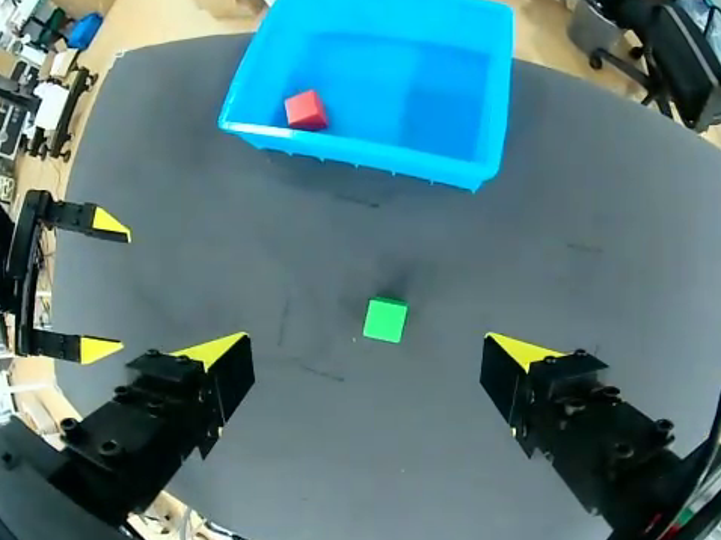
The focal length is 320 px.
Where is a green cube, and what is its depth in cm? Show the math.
Position in the image: (385, 319)
Endpoints: (366, 316), (406, 323)
Span in the image = √((406 − 366)² + (323 − 316)²) = 41 px
Actual span ≈ 3.1 cm
Depth = focal length × actual span / span in the image = 320 × 3.1 / 41 = 24.2 cm
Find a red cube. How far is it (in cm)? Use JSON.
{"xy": [305, 107], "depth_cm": 26.5}
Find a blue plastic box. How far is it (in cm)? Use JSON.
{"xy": [370, 153], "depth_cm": 21.3}
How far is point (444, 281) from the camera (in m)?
0.262
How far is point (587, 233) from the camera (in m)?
0.248
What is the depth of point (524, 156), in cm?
26.4
